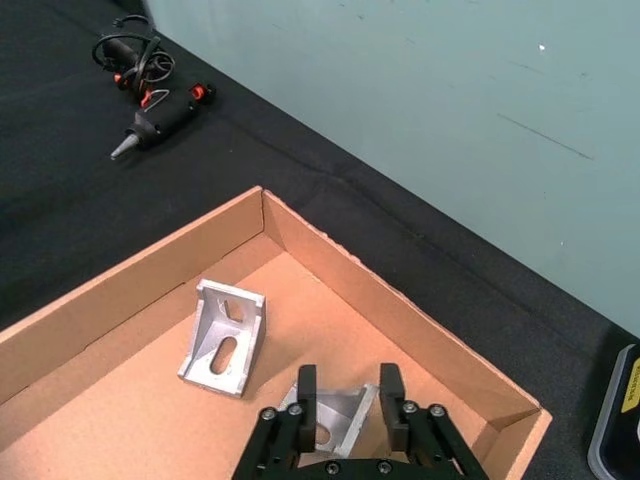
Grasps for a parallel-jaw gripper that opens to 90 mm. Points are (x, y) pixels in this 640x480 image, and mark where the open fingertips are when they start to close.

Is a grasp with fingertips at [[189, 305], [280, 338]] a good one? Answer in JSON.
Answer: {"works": true}

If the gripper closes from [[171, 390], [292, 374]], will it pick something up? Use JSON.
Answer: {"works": false, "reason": "slips"}

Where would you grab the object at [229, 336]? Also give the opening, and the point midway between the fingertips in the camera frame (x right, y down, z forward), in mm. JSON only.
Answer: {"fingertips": [[175, 328], [275, 358]], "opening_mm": 58, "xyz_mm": [-51, 55, 212]}

